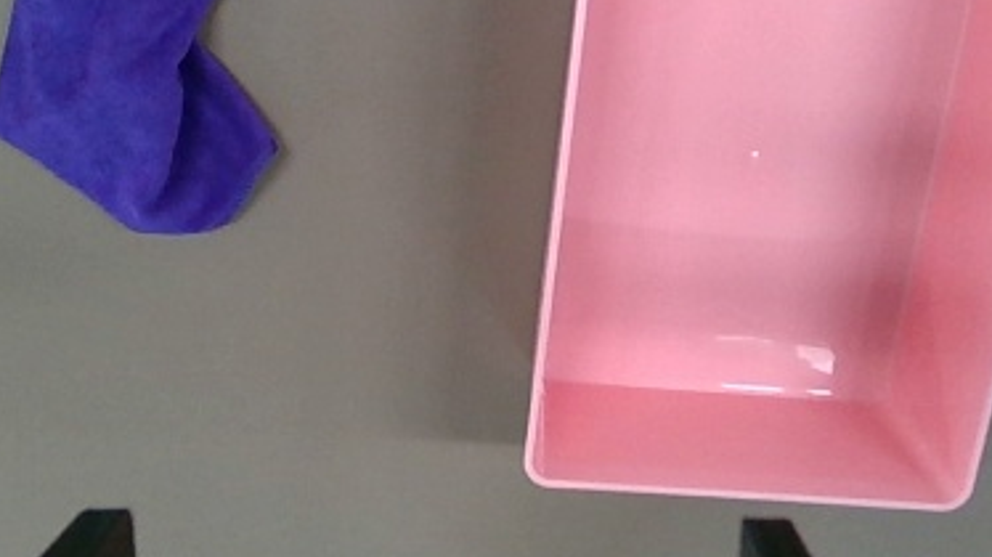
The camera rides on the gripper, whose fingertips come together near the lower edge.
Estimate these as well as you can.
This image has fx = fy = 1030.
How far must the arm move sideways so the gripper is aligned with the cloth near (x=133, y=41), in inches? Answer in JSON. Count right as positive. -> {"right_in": -7.4}
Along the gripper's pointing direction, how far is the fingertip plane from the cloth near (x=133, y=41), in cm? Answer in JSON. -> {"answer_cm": 39.3}
